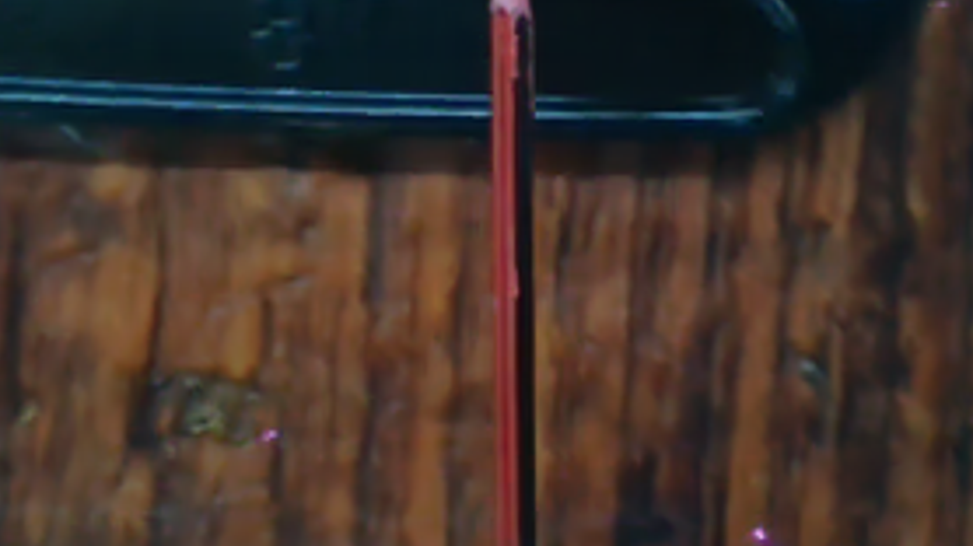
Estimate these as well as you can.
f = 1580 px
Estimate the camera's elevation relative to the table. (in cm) 38.1
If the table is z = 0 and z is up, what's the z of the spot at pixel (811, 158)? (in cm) 0.0
